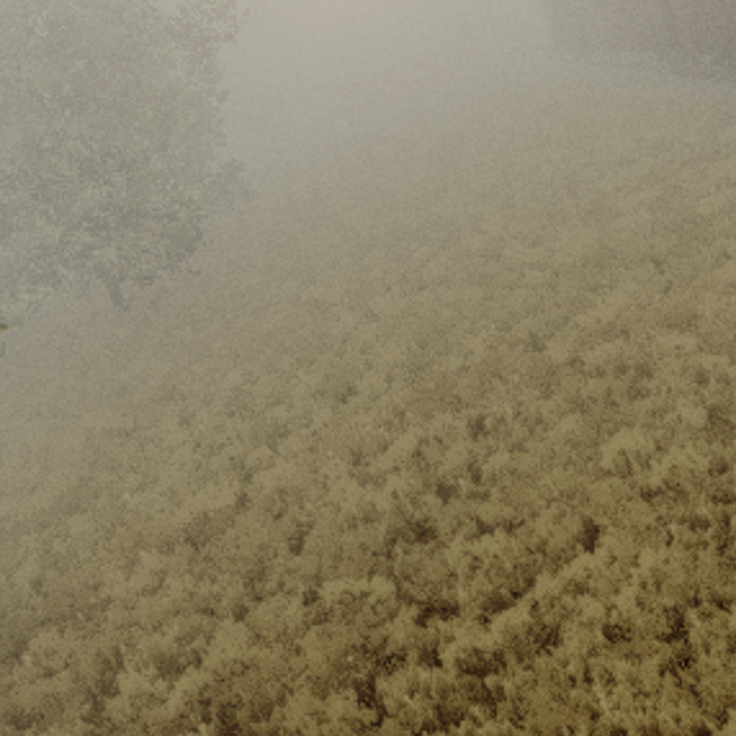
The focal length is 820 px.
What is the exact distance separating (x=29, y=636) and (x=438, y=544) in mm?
5512

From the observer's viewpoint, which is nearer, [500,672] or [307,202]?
[500,672]

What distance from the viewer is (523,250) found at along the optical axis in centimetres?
1657

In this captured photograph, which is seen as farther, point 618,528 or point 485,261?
point 485,261

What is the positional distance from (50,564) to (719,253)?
11625 millimetres

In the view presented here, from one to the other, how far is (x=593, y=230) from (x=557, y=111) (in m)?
16.9

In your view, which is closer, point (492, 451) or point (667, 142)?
point (492, 451)

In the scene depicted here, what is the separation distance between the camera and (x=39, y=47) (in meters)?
24.2

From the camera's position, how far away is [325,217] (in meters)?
30.5

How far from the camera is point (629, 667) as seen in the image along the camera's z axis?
23.3ft

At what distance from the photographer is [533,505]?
31.2 feet

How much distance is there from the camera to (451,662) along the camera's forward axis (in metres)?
8.12

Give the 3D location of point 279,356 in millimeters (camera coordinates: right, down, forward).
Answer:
(-1751, -349, 17559)

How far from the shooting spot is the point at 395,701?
26.3ft

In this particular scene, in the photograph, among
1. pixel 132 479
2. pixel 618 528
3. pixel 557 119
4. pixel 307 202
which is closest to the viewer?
pixel 618 528

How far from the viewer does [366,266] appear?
21.4 m

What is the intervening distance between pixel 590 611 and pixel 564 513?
181cm

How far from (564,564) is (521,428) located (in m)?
3.07

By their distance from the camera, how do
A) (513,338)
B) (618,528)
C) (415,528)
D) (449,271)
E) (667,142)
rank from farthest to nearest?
(667,142), (449,271), (513,338), (415,528), (618,528)

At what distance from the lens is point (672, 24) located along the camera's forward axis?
24.8 m

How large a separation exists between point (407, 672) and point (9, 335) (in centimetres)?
2838

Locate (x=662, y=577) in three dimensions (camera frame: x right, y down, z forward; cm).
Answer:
(276, 191, 768)

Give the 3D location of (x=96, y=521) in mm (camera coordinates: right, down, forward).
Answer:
(-4314, 2360, 14653)
